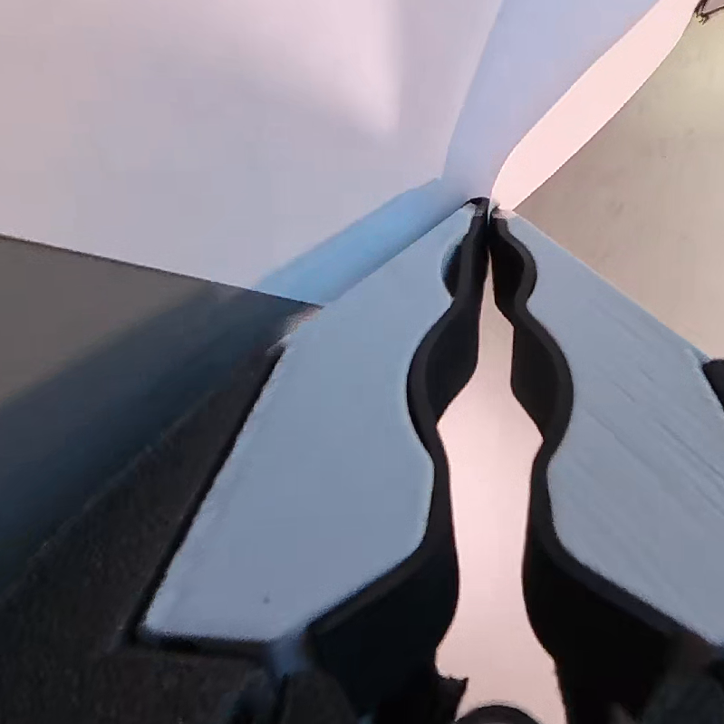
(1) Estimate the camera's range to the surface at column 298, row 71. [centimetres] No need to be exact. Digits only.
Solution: 10
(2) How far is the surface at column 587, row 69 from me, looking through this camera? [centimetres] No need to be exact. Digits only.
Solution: 16
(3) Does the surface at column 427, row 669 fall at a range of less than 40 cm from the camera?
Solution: yes
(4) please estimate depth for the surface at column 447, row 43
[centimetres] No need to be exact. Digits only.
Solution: 12
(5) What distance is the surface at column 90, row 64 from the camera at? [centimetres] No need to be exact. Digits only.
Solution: 9
